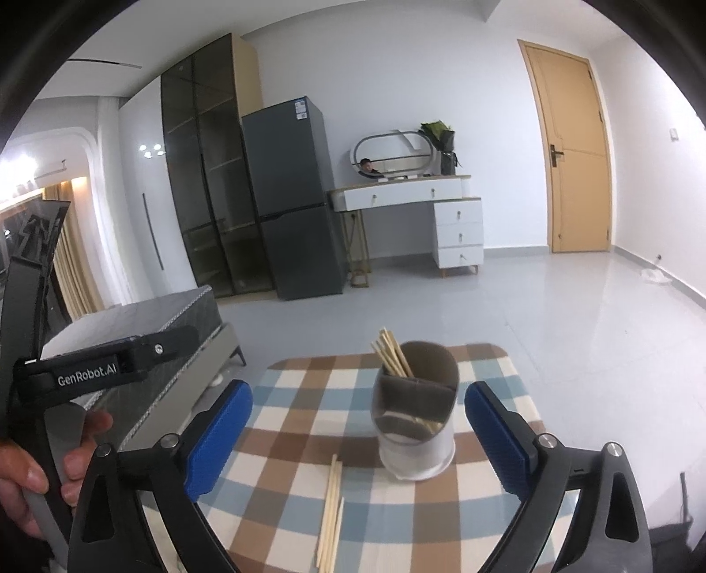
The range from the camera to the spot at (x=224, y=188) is one hundred seventy-two centimetres.
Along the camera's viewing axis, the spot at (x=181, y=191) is one hundred seventy-four centimetres out.
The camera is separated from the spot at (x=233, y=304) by two hundred ten centimetres.
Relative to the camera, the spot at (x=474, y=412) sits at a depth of ten centimetres.
